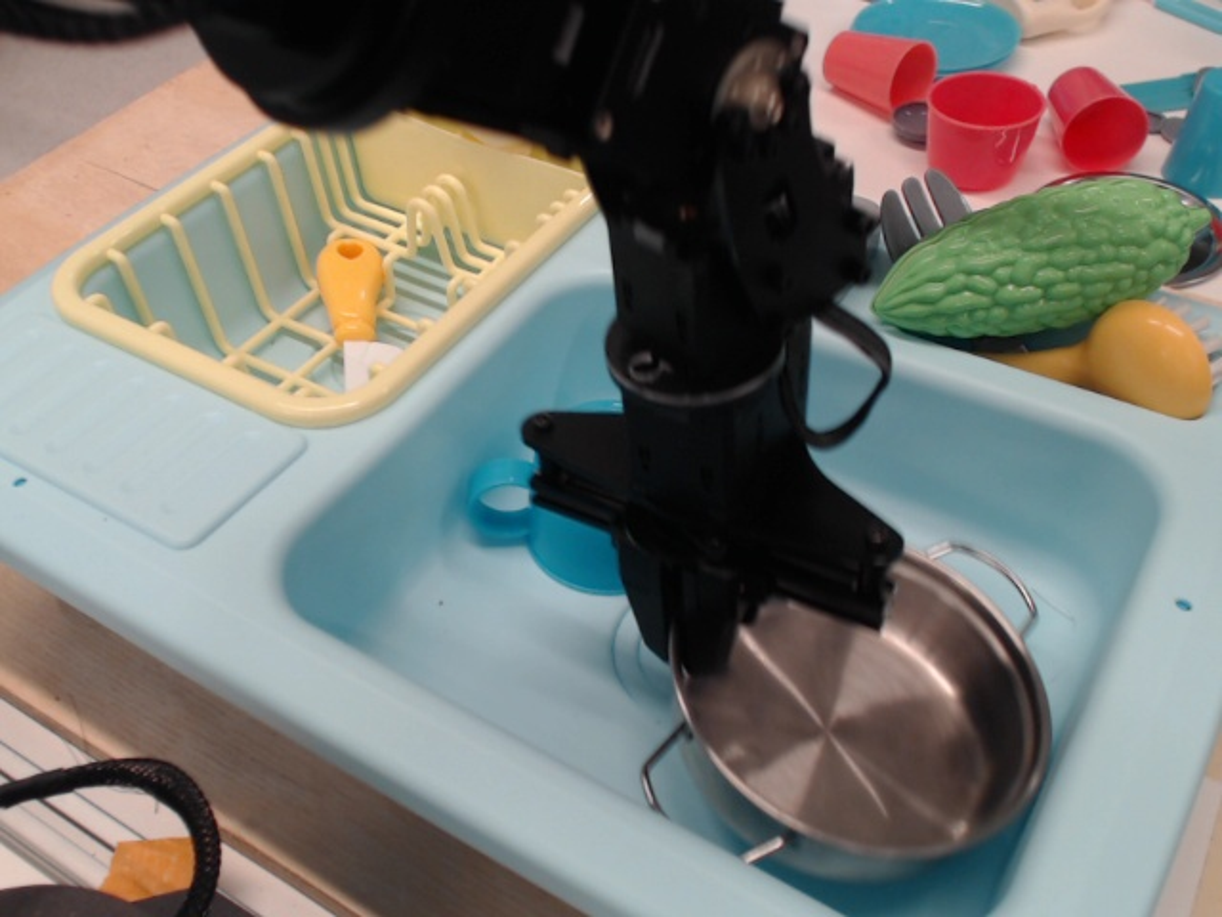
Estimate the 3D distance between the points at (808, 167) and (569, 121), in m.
0.058
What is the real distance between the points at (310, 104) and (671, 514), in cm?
15.1
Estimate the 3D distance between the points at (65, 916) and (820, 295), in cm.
21.6
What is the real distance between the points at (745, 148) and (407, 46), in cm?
8.0
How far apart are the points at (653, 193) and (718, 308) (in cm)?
2.8
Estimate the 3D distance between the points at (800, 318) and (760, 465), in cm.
5.0
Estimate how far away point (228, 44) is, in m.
0.150
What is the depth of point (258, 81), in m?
0.146
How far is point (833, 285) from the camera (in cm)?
24.6
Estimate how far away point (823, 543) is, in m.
0.271
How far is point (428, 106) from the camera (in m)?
0.162
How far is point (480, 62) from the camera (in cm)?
16.3
